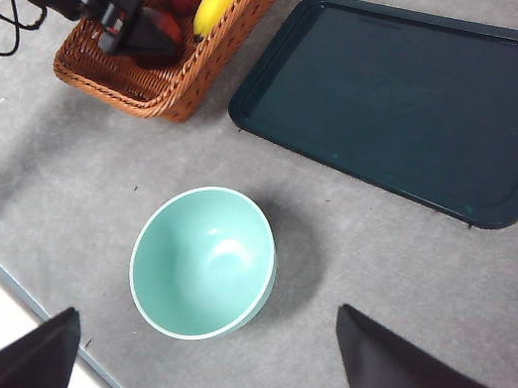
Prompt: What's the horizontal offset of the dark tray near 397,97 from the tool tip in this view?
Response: About 15.9 centimetres to the right.

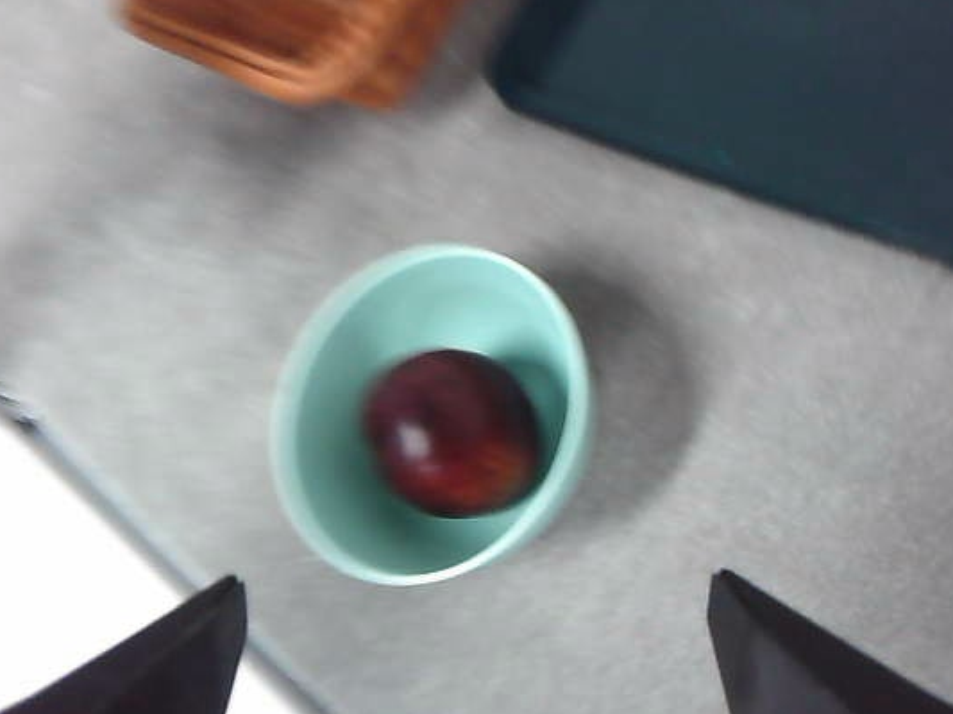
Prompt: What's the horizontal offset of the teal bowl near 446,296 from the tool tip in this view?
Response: About 1.2 centimetres to the left.

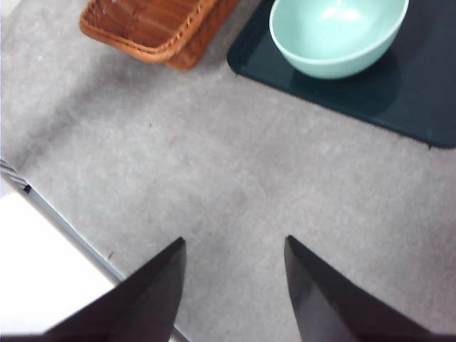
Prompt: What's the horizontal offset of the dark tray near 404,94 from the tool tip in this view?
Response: About 15.6 centimetres to the right.

